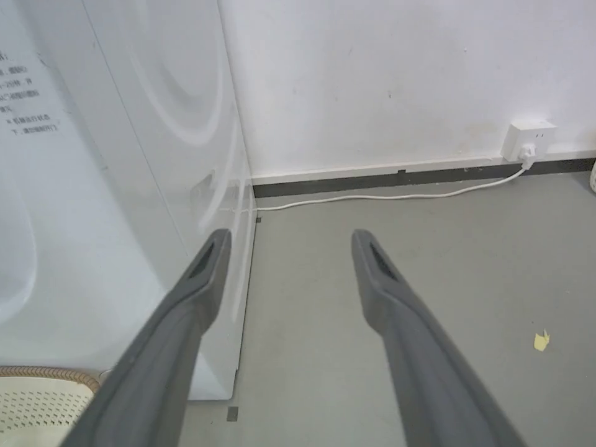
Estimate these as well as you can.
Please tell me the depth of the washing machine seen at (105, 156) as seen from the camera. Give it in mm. That's 188 millimeters.
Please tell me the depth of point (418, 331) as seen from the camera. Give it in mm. That's 73 millimeters.
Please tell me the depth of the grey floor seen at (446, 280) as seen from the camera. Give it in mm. That's 612 millimeters.
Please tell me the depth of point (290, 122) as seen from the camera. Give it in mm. That's 719 millimeters.
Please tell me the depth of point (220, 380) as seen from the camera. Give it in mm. That's 406 millimeters.
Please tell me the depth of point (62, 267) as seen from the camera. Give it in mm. That's 245 millimeters.
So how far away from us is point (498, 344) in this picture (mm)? Its depth is about 511 millimeters.
